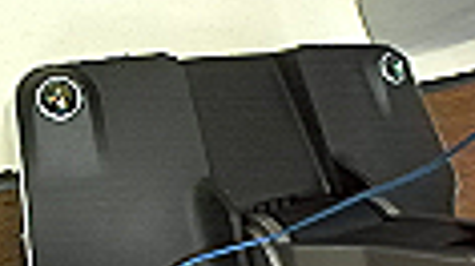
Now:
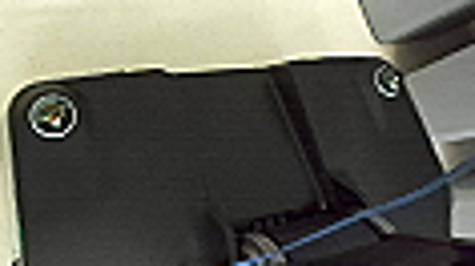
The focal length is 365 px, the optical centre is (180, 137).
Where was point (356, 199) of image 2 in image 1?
[359, 183]
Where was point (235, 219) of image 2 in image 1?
[239, 203]
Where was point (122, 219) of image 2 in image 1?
[127, 200]
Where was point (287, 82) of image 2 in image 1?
[292, 69]
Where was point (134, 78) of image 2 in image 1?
[139, 62]
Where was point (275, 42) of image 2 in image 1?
[280, 35]
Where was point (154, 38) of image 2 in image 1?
[158, 26]
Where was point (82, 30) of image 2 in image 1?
[86, 17]
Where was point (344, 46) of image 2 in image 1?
[348, 35]
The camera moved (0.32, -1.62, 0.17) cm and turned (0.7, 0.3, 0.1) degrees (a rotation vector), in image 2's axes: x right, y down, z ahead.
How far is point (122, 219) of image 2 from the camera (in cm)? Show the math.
Same point in image 1: (127, 200)
Lens distortion: small
Corrected for the turn = (127, 200) rotated by (-0.7, -0.3, -0.1) degrees = (125, 205)
Shift in y = 205 - 219 = -14 px
Pixels from centre = 205 - 137 = 68 px
Depth = (focal length * move down - pixels from centre * move ahead) / shift = (365 * (-1.62) - 68 * 0.17) / (-14) = (-591.3 - 11.56) / (-14) = -602.86 / (-14) = 43.1 cm
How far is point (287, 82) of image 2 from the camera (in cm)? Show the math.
Same point in image 1: (292, 69)
Lens distortion: small
Corrected for the turn = (292, 69) rotated by (-0.7, -0.3, -0.1) degrees = (290, 74)
Shift in y = 74 - 82 = -8 px, too small to triangulate
Depth by eye ≈ 57.7 cm
